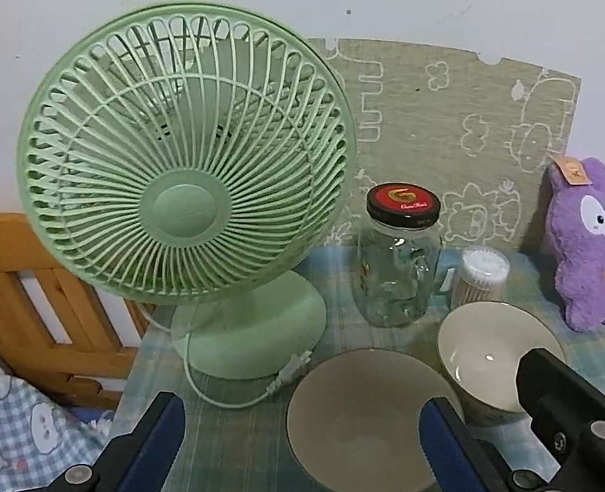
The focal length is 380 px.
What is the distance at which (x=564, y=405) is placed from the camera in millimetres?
70

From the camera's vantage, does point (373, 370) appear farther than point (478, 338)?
No

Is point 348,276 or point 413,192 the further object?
point 348,276

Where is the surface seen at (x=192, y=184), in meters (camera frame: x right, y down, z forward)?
(-0.058, -0.034, 0.195)

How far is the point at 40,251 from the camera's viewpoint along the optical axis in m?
0.482

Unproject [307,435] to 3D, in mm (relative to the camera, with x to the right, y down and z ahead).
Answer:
(4, 132, 246)

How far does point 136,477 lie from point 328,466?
191mm

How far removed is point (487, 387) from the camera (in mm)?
299

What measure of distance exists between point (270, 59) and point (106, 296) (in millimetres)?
510

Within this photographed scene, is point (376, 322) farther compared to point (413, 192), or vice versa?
point (376, 322)

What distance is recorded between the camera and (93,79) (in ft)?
0.531

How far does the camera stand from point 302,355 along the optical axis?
0.354 m

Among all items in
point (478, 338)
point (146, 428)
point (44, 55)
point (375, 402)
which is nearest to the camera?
point (146, 428)

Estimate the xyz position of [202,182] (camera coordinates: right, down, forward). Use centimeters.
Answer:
(-5.3, -3.4, 19.7)

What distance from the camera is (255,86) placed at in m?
0.180

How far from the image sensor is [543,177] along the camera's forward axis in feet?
1.447

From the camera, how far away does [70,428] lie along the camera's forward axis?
1.686ft

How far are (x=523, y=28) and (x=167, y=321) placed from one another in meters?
0.546

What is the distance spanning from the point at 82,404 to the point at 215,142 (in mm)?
766

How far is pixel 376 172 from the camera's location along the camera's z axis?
0.456m

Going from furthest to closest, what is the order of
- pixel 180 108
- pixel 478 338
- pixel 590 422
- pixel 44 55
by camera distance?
1. pixel 44 55
2. pixel 478 338
3. pixel 180 108
4. pixel 590 422

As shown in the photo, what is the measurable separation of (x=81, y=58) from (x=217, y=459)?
12.08 inches

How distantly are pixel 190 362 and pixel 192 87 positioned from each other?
11.10 inches
